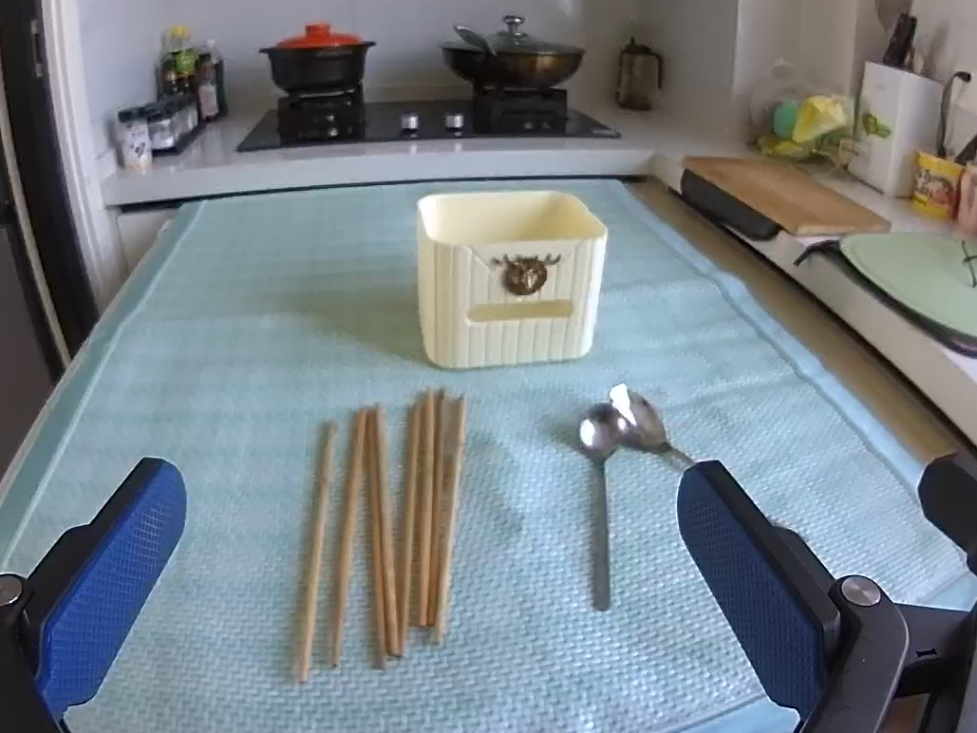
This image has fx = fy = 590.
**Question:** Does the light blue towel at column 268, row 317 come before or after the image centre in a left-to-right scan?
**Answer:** before

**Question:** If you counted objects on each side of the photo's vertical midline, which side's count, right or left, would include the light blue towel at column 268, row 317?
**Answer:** left

